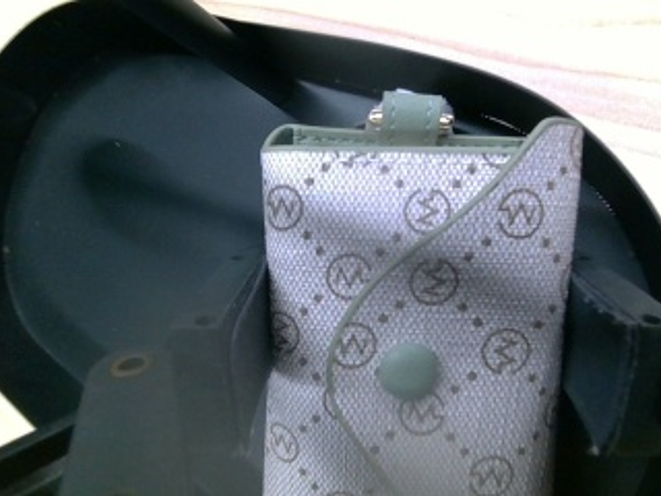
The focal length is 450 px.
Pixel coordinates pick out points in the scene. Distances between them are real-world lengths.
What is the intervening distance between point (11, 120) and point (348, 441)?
23.1 centimetres

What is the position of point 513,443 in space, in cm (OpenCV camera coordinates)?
(3.2, 3.4, 7.7)

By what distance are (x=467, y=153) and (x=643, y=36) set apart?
8.8 centimetres

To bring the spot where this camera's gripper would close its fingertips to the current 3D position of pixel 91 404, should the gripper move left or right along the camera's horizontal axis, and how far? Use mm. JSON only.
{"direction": "left", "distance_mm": 47}

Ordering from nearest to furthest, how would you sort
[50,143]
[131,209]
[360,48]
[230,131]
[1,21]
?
[360,48] < [230,131] < [131,209] < [50,143] < [1,21]

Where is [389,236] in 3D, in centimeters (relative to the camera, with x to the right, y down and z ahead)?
(1.0, -0.2, 7.4)

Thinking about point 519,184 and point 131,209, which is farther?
point 131,209

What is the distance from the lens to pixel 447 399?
0.252 feet

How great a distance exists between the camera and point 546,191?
6.8cm

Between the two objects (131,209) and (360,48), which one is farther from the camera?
(131,209)

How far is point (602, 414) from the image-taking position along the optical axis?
0.231ft

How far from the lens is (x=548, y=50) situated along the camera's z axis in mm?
125

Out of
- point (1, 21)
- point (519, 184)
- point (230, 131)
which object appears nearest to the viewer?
point (519, 184)

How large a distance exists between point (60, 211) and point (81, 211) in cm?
1.5

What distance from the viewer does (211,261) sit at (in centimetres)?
17.0

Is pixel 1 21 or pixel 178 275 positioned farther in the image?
pixel 1 21

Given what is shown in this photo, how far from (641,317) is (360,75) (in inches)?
4.13

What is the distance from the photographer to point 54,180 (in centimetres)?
22.4

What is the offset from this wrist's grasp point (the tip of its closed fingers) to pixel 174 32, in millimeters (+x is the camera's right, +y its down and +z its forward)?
(-60, -66, 15)

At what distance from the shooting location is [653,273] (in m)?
0.091

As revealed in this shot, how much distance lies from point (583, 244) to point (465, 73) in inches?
2.07

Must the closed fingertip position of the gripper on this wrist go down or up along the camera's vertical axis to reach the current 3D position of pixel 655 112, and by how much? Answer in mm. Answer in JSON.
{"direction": "up", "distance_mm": 42}

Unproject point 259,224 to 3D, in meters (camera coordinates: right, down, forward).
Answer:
(-0.025, -0.008, 0.162)

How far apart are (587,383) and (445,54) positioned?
10.8 centimetres

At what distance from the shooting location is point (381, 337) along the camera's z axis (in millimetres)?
77

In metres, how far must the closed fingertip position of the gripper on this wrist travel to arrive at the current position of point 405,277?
0.037

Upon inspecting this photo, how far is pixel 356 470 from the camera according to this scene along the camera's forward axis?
0.265 ft
